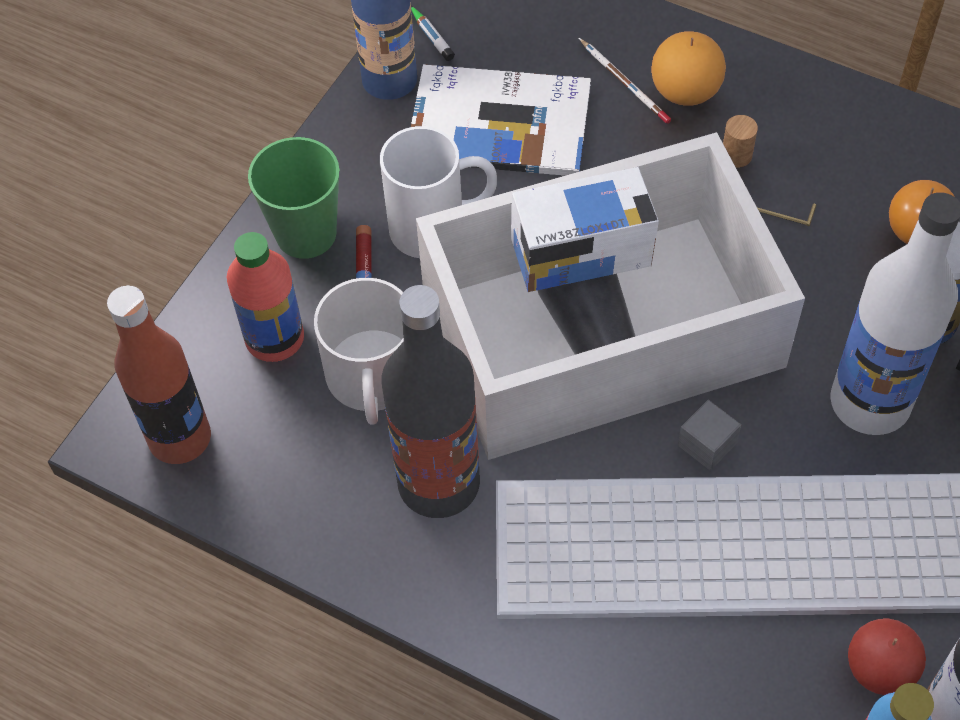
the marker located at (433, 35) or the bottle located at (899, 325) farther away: The marker
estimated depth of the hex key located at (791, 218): 5.2 feet
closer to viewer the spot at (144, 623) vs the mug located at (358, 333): The mug located at (358, 333)
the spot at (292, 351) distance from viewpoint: 5.0 feet
